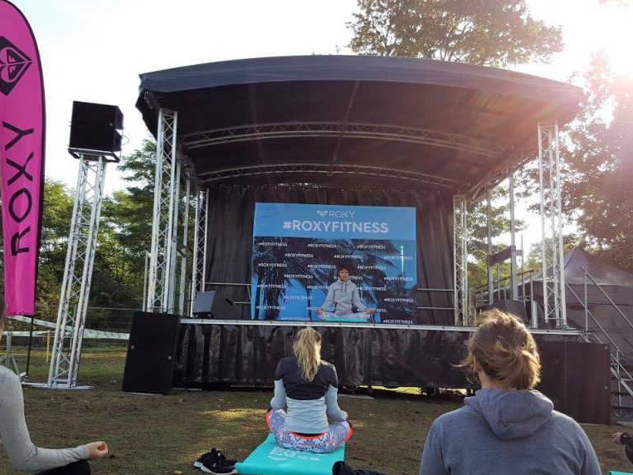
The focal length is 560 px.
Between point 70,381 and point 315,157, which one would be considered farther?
point 315,157

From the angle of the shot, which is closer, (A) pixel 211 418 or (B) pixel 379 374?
(A) pixel 211 418

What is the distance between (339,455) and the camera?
14.0ft

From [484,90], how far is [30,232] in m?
7.39

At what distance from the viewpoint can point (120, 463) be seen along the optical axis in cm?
453

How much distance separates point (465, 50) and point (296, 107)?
1056 cm

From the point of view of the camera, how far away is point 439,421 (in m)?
1.57

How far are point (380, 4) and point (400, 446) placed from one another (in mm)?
17171

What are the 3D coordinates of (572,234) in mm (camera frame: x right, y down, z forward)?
(8714, -98, 19269)

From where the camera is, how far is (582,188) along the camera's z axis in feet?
57.0

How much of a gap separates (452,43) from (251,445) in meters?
16.9

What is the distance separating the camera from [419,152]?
12831 millimetres

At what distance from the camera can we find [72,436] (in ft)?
17.9

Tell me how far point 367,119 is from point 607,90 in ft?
33.2

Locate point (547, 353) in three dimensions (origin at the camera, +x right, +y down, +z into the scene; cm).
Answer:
(346, 173, 845)

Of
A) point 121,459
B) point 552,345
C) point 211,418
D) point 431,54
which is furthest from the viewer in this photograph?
point 431,54

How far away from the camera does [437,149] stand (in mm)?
12519

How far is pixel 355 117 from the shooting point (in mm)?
11357

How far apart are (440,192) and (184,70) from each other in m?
7.82

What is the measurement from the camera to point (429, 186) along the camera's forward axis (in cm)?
1452

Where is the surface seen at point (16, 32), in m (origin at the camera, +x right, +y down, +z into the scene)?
(-4.23, -2.88, 7.77)

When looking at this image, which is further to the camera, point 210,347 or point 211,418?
point 210,347

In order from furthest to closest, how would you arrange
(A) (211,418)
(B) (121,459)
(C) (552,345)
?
(C) (552,345), (A) (211,418), (B) (121,459)
